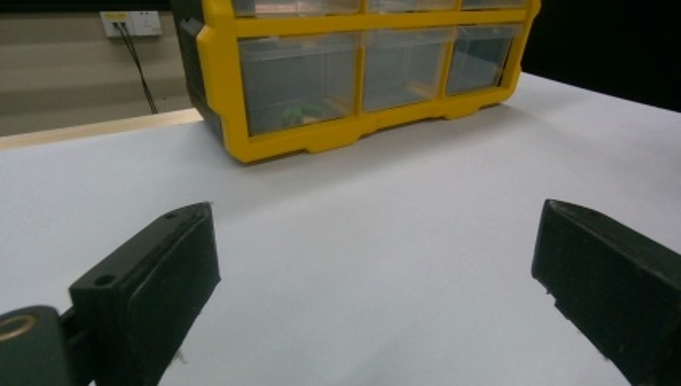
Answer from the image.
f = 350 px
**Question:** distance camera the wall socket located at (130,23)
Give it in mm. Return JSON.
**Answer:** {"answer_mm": 1161}

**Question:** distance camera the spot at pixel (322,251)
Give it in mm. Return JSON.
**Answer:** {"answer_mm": 231}

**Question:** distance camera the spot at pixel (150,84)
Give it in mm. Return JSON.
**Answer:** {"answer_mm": 1292}

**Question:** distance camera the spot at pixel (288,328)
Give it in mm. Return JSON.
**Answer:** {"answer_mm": 182}

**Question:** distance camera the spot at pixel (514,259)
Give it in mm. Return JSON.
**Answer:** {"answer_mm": 234}

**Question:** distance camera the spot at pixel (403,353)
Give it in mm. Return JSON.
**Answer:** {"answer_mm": 175}

